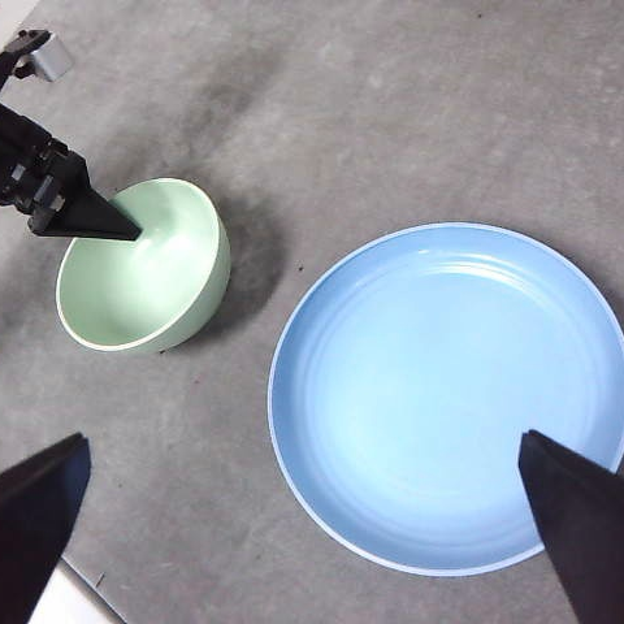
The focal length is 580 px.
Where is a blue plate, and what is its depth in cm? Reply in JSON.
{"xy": [451, 338], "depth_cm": 35.3}
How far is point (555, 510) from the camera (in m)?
0.106
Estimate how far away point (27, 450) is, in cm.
45.4
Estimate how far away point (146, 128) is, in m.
0.553
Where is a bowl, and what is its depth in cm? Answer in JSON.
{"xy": [139, 295], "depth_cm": 45.7}
